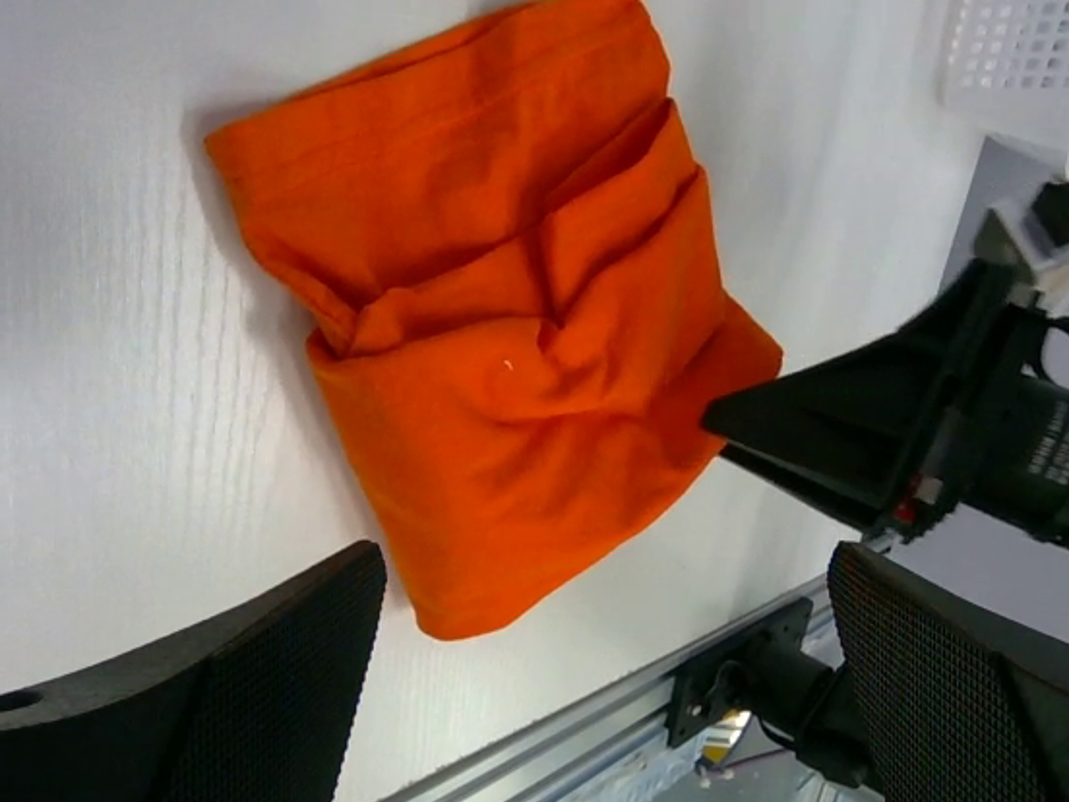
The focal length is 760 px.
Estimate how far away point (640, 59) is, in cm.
27.7
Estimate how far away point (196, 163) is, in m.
0.20
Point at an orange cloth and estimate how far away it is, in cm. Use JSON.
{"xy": [479, 204], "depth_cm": 25.3}
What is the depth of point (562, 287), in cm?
27.4
